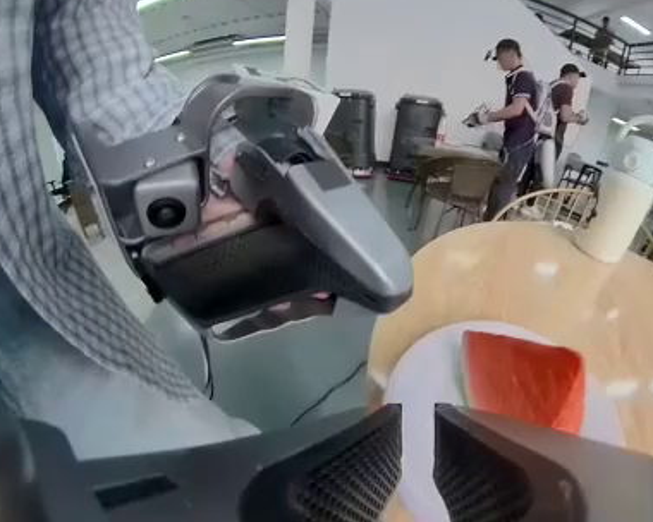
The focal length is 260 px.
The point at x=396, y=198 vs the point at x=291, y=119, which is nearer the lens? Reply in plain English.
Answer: Looking at the point at x=396, y=198 and the point at x=291, y=119, the camera sits closer to the point at x=291, y=119.
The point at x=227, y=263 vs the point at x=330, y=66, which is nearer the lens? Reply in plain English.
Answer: Looking at the point at x=227, y=263 and the point at x=330, y=66, the camera sits closer to the point at x=227, y=263.
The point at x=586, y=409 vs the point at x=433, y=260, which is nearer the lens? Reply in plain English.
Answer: Looking at the point at x=586, y=409 and the point at x=433, y=260, the camera sits closer to the point at x=586, y=409.
